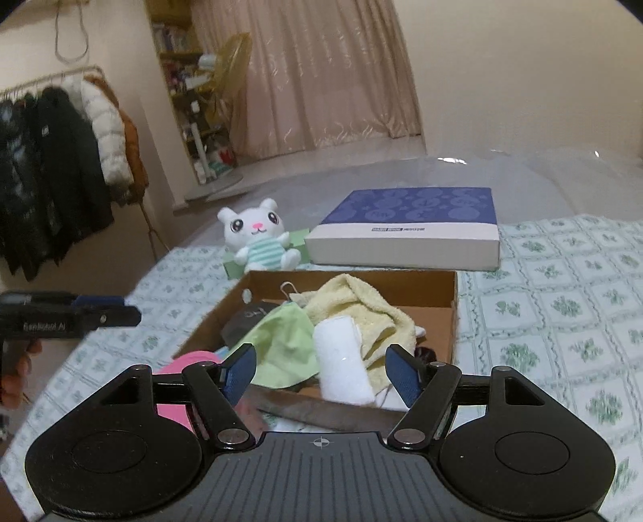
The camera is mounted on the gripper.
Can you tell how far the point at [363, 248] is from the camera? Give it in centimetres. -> 52.8 cm
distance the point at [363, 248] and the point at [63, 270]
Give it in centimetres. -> 134.9 cm
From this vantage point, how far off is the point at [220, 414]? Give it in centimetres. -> 7.1 cm
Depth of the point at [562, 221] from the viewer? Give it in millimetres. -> 490 mm
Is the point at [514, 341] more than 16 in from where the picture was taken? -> No
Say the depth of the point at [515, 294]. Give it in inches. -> 14.7 in
